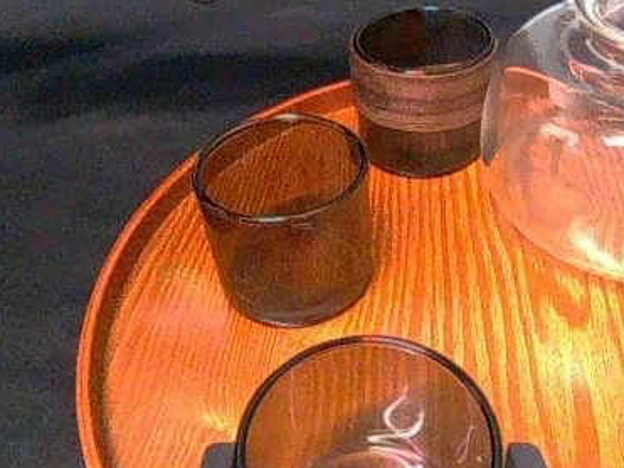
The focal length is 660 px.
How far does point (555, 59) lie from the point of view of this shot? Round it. Roughly 26cm.
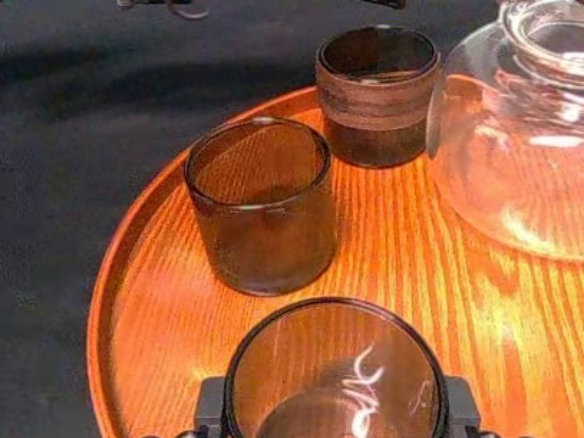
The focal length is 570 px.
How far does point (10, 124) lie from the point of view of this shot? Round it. Roughly 43cm.
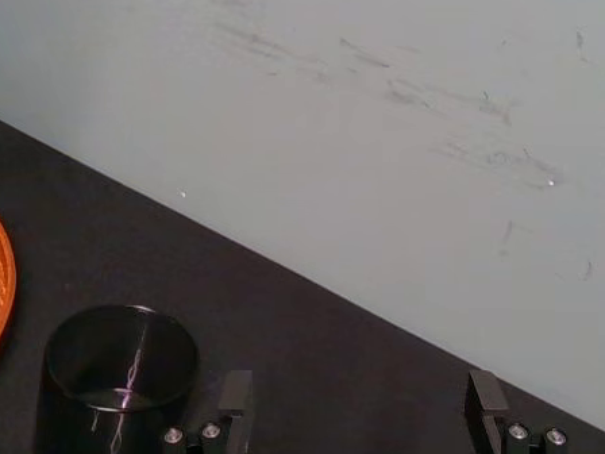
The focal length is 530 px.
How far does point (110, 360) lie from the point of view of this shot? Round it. Roughly 28cm.
